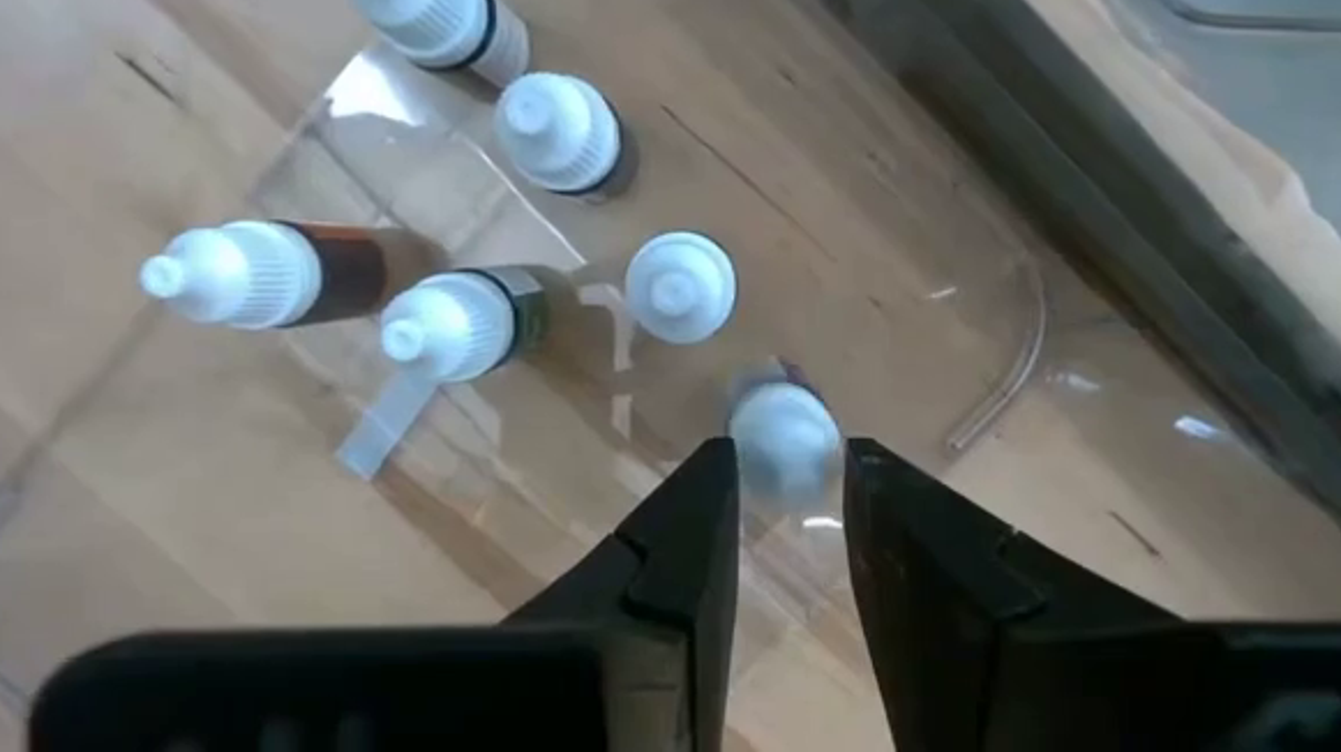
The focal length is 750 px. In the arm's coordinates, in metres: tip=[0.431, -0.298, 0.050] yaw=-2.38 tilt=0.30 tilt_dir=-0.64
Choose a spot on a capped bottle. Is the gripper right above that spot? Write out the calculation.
Capped bottle: at (781, 439)
Spot straight below the gripper: (796, 453)
Error right in the image ≈ -0.003 m
Error up in the image ≈ 0.003 m
Image right, in the arm's axes = (cos(yaw), sin(yaw)) = (cos(-2.38), sin(-2.38)) = (-0.724, -0.690)
Image up, in the arm's axes = (-sin(yaw), cos(yaw)) = (0.690, -0.724)
Move = error right × image right + error up × image up = -0.003 × (-0.724, -0.690) + 0.003 × (0.690, -0.724) = (0.004, 0.000) m
Goal = tip + move = (0.431, -0.298) + (0.004, 0.000) = (0.435, -0.298) m
Distance to move = √(0.004² + 0.000²) = 0.004 m
Lined up (within 0.02 m)? 0.004 < 0.02, so yes
